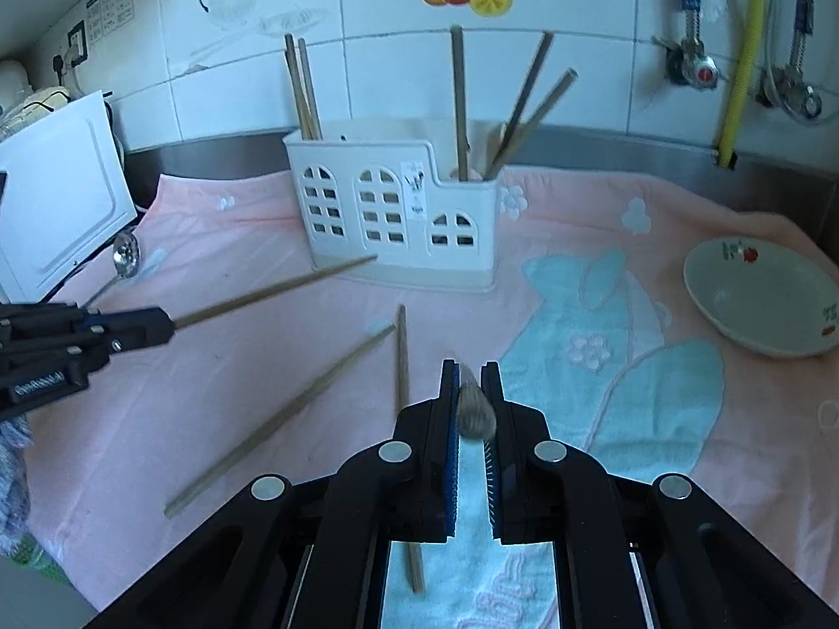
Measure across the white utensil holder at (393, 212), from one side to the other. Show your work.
Actual size: about 15.5 cm
Edges: (385, 282), (393, 118)
Apparent size = sqrt((393 - 385)^2 + (282 - 118)^2) = 164 px
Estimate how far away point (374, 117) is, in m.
0.465
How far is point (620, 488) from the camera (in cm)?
6.6
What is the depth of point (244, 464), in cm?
22.3
